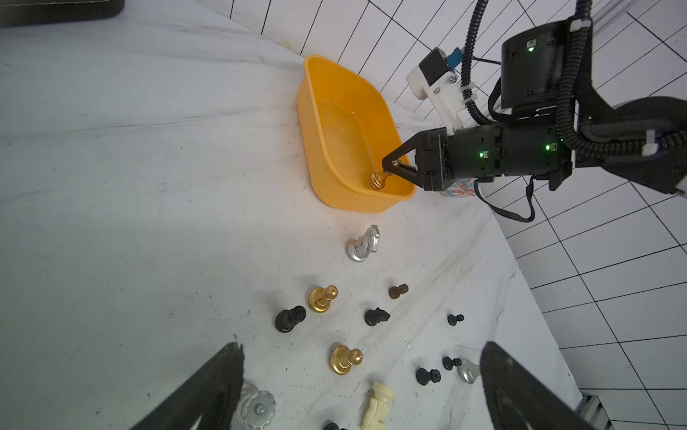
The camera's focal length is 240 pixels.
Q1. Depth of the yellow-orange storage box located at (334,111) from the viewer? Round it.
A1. 17 in

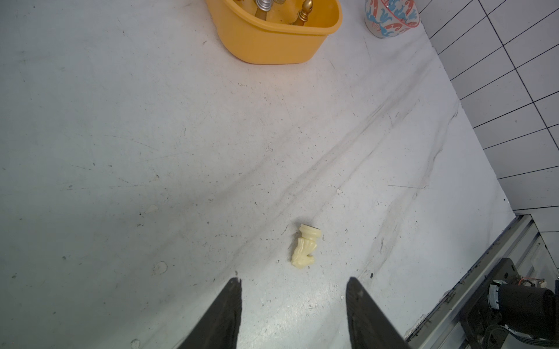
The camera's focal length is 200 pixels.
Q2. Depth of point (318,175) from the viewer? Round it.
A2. 10 in

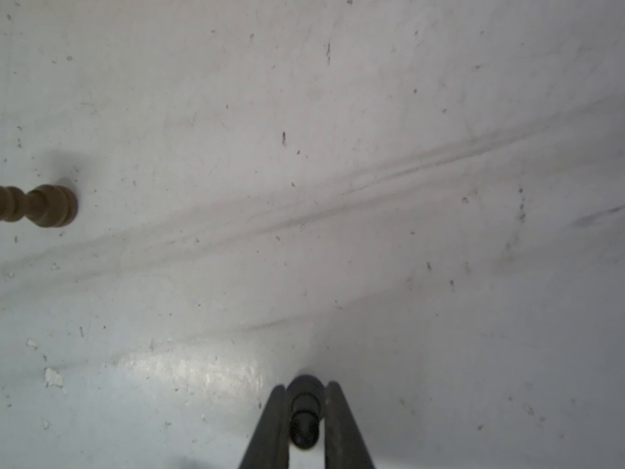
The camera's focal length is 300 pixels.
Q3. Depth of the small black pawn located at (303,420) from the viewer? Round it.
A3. 3 in

